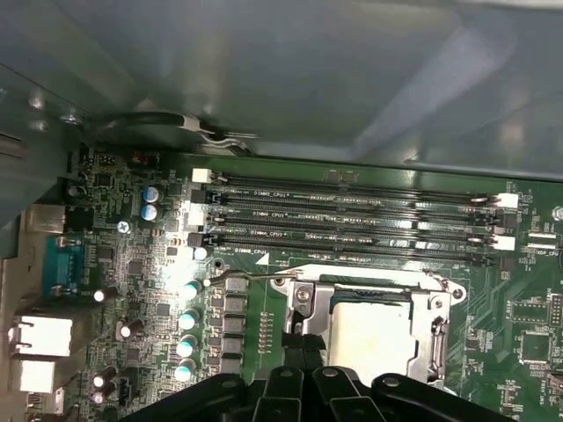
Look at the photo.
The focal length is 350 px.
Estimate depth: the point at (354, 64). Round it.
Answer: Approximately 8 centimeters
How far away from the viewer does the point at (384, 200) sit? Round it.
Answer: Approximately 18 centimeters
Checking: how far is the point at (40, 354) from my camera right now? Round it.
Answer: Approximately 15 centimeters
